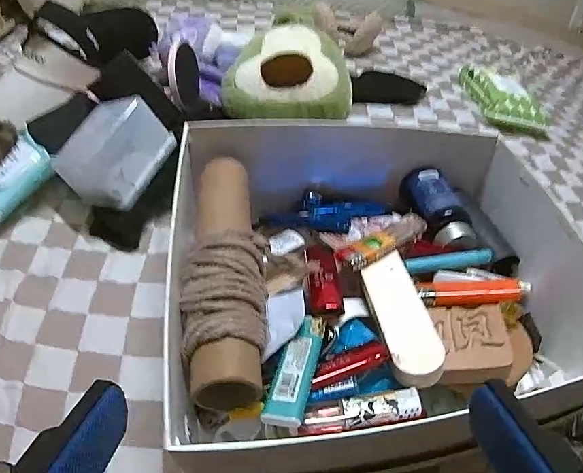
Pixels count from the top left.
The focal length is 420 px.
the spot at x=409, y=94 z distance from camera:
643 millimeters.
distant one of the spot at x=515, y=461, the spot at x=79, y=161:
The spot at x=79, y=161.
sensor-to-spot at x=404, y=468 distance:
255 millimeters.
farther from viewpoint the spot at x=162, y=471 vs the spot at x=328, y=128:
The spot at x=328, y=128.
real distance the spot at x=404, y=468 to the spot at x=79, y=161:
383 millimeters.
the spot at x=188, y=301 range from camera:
235 millimeters.
